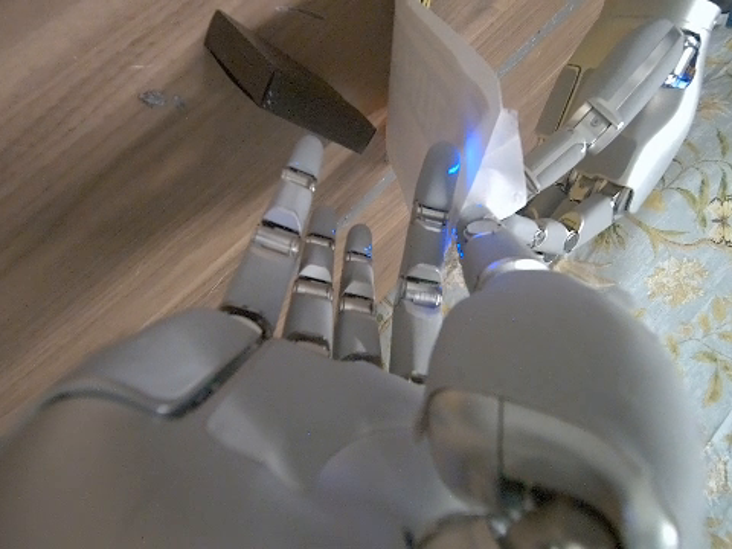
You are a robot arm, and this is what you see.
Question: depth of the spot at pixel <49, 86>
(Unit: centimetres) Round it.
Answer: 18 cm

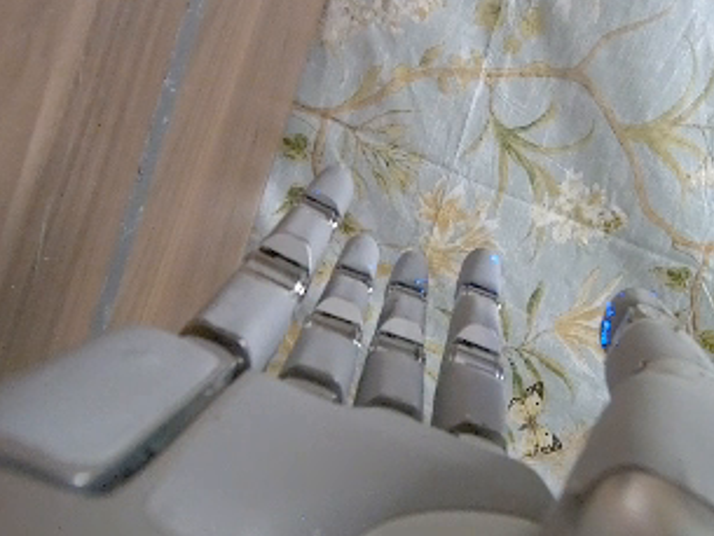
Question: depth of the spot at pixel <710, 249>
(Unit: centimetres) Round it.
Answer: 53 cm

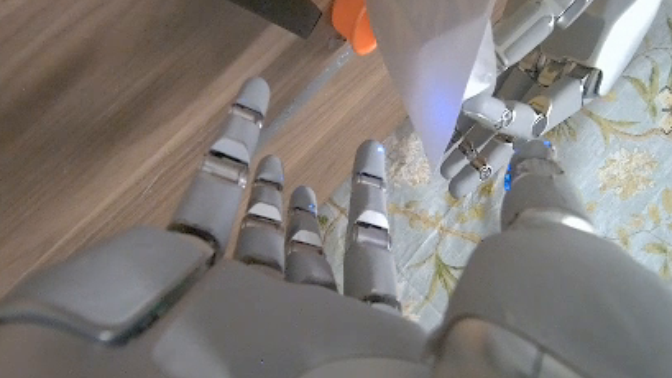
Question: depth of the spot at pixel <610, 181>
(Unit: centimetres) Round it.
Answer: 55 cm

